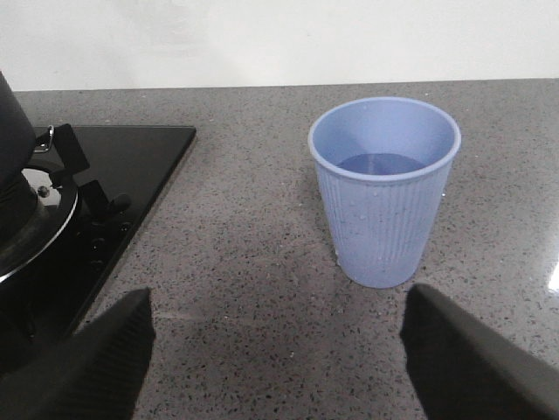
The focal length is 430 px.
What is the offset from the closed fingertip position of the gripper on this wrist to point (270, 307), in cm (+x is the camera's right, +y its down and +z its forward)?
(-0.9, 4.0, 17.3)

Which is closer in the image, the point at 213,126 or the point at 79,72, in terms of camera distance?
the point at 213,126

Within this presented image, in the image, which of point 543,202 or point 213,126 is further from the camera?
point 213,126

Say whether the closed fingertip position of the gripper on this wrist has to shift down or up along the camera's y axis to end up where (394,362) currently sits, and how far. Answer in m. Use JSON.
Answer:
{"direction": "down", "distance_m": 0.063}

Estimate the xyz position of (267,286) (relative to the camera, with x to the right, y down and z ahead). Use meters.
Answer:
(-0.011, 0.061, 0.304)

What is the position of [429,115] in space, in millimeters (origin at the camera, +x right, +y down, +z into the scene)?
(86, -51, 254)

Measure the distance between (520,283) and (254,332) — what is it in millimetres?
176

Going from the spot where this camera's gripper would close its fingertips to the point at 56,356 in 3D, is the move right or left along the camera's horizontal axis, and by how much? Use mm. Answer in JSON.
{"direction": "left", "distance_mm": 43}

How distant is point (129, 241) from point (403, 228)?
0.23 meters

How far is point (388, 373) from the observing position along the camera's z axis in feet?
0.81

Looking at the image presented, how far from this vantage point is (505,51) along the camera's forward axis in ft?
1.48

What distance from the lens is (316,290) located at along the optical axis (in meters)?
0.30

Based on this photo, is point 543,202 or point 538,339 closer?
point 538,339

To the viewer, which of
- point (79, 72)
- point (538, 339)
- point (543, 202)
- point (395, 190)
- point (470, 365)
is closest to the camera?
point (470, 365)

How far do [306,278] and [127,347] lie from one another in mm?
218

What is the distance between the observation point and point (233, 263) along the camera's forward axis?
324 mm

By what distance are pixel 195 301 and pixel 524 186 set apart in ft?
0.89

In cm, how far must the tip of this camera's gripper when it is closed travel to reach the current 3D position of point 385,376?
15.7

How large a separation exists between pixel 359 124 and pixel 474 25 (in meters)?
0.26

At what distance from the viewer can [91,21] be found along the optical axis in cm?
51.9

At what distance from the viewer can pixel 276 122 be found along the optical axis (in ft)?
1.52

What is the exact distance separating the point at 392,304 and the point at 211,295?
0.408 ft

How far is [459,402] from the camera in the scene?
0.09 m

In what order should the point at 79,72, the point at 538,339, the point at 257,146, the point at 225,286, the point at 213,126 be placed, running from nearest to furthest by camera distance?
the point at 538,339, the point at 225,286, the point at 257,146, the point at 213,126, the point at 79,72

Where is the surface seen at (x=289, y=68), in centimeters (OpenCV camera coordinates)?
(0.8, -15.8, 51.2)

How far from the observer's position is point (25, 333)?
0.948 feet

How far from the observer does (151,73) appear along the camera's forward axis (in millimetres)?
553
